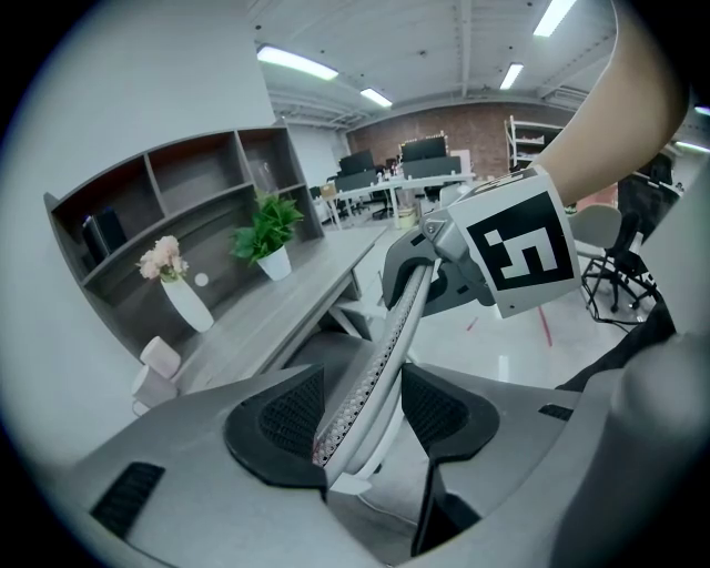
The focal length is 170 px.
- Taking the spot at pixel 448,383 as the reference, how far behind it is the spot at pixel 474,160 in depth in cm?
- 311.8 cm
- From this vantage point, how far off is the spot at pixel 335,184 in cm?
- 259.1 cm
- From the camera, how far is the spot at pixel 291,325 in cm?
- 34.3 cm
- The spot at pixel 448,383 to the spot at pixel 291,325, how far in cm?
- 33.7 cm
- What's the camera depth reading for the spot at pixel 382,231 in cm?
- 67.5 cm
